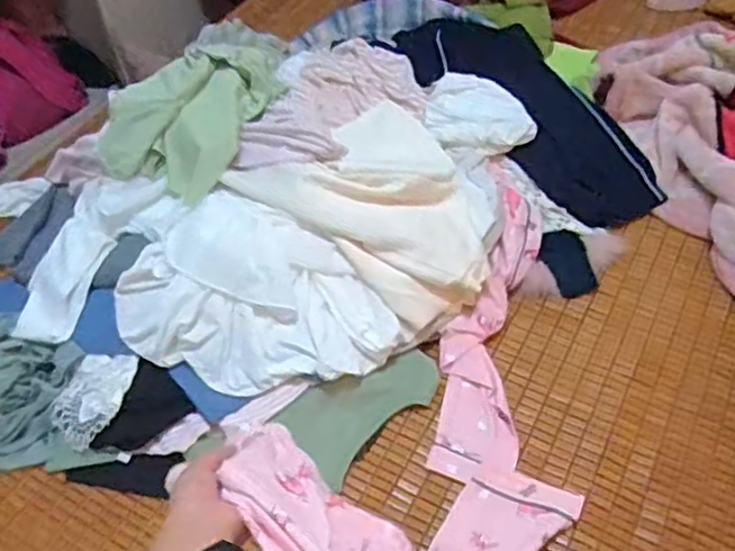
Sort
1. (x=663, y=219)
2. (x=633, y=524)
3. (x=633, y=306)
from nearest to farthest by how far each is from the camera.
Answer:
(x=633, y=524) → (x=633, y=306) → (x=663, y=219)

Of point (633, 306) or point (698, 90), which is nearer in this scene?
point (633, 306)

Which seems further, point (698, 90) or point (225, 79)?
point (698, 90)

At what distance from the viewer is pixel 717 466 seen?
96.2cm

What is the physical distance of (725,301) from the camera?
1.137m

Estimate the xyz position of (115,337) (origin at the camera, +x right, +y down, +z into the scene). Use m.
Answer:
(-0.373, 0.092, 1.060)

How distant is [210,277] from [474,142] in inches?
19.84

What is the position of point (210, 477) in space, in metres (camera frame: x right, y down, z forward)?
(-0.126, 0.162, 0.575)

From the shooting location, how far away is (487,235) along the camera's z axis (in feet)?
3.774

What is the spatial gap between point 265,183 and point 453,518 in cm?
55.1

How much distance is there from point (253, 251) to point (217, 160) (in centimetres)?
18.8

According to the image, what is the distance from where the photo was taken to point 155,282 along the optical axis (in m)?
1.039

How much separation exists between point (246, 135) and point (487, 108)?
1.369 feet

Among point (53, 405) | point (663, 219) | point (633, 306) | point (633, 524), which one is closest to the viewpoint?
point (633, 524)

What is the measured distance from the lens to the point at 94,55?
2.434 metres

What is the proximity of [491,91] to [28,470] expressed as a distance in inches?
37.65

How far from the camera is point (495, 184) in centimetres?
118.6

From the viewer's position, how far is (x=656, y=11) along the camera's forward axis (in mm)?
1793

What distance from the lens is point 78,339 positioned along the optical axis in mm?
1061

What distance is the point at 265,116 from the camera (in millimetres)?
1175

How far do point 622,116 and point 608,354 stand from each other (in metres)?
0.573

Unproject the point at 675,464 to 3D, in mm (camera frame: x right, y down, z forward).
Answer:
(416, 255, 966)
